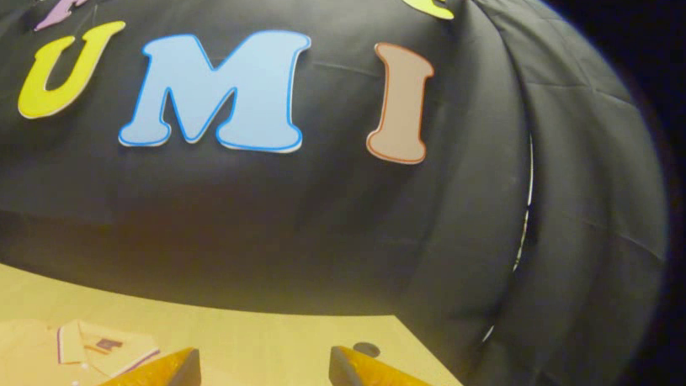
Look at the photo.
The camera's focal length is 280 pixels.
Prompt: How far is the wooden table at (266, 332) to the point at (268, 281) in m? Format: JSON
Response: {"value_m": 0.117}

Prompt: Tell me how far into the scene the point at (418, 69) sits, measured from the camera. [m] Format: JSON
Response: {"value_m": 0.545}

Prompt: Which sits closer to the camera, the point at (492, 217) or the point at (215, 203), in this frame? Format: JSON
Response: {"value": "point at (215, 203)"}

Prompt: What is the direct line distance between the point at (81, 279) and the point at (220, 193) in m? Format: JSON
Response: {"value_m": 0.392}

